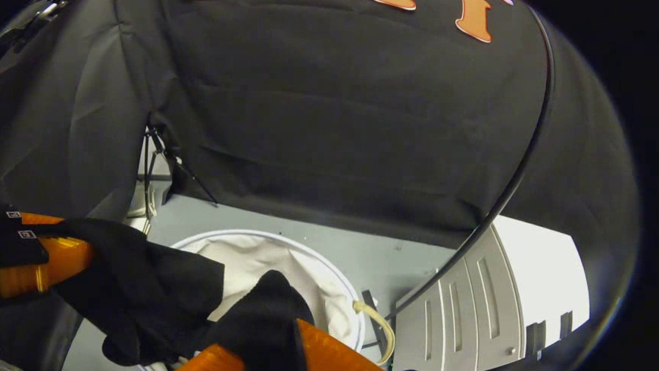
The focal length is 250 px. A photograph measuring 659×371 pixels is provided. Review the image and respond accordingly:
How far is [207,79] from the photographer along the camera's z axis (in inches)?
28.26

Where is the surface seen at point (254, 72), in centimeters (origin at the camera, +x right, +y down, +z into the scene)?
(-22.4, -44.1, 71.3)

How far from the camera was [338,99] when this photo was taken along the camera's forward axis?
781mm

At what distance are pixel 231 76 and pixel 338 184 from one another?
2.101 ft

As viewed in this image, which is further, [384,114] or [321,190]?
[321,190]

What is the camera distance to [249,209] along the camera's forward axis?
113.3 centimetres

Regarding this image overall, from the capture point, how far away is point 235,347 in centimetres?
9.4

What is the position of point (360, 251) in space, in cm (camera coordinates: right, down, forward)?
(15.7, 35.0, 111.8)

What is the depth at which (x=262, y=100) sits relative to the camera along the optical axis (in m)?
0.784

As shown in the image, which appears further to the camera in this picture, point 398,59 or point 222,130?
point 222,130

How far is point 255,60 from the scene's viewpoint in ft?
2.243

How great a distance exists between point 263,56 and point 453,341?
1.069m

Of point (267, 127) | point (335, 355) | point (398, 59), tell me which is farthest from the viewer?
point (267, 127)

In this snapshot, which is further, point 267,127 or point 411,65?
point 267,127

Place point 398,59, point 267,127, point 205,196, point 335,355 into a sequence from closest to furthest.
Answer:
point 335,355 < point 398,59 < point 267,127 < point 205,196

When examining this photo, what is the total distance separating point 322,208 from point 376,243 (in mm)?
352

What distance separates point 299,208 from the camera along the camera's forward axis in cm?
112.3

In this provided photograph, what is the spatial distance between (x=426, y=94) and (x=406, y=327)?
0.901 meters

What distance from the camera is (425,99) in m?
0.757

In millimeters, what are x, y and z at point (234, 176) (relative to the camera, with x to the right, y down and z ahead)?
(-417, -52, 1013)

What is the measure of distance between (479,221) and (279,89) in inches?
45.94

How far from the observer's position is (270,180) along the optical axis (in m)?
1.021

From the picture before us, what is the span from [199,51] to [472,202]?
1.333 meters
